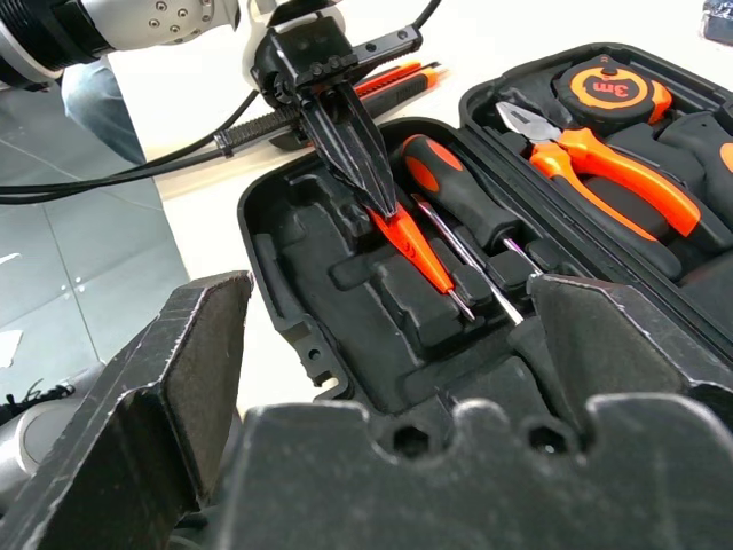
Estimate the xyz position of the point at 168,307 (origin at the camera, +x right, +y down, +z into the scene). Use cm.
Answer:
(-3.1, 0.6, 7.3)

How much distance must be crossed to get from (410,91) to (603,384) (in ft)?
1.004

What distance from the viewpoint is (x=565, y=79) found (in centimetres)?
29.5

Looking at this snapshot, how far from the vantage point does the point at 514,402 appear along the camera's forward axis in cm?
17.8

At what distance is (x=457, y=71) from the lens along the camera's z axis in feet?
1.155

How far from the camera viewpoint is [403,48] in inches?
10.69

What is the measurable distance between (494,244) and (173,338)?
0.629 ft

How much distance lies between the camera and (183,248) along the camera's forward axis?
279mm

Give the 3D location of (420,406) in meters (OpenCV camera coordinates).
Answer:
(0.025, 0.056, 0.191)

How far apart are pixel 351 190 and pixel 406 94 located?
0.127m

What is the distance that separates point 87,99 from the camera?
0.979 m

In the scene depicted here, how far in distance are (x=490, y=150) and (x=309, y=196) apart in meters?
0.110

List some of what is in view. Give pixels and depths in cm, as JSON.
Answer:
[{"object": "utility knife", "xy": [394, 78], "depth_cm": 34.9}]

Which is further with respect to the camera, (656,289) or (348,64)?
(348,64)

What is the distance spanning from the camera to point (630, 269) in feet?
0.673

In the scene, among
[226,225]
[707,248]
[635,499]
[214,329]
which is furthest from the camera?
[226,225]

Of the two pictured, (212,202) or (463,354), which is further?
(212,202)

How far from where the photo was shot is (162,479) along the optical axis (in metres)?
0.063
